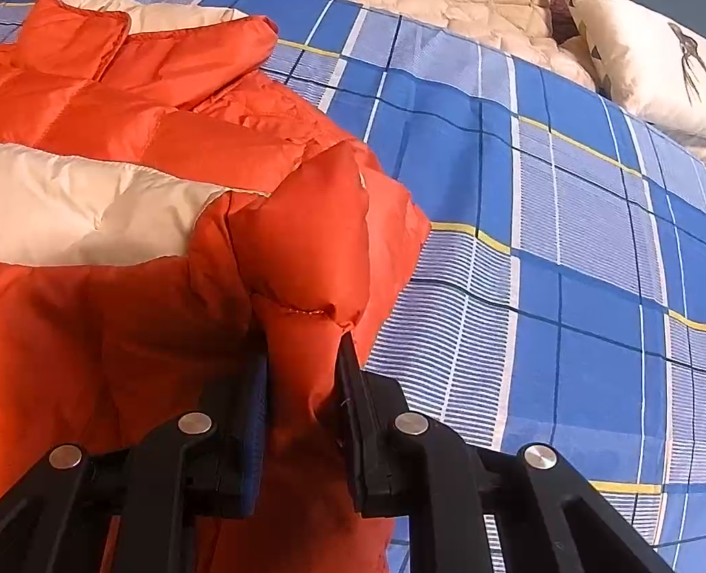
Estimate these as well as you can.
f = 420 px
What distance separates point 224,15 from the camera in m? 0.295 m
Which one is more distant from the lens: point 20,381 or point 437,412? point 437,412
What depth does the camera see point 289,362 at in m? 0.101 m
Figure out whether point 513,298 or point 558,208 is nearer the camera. point 513,298
